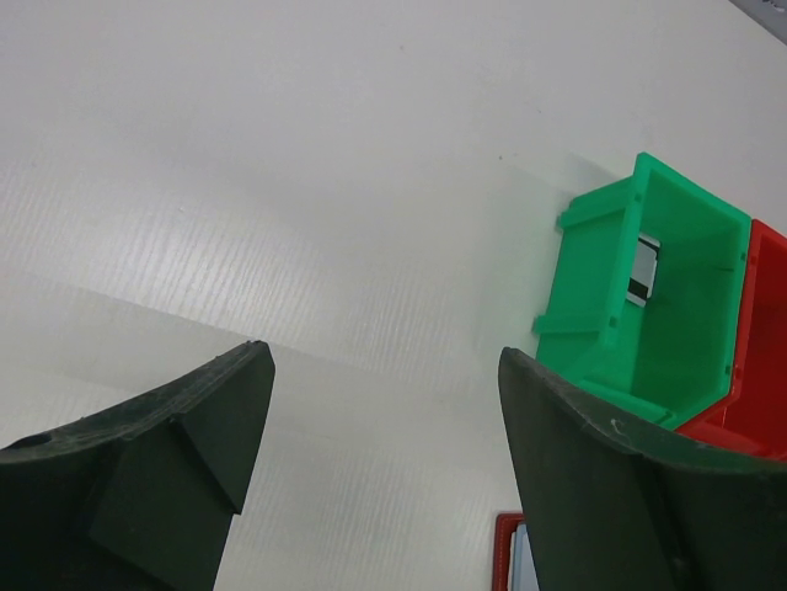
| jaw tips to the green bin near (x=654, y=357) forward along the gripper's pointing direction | 0.129 metres |
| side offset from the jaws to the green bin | 0.210 metres right |
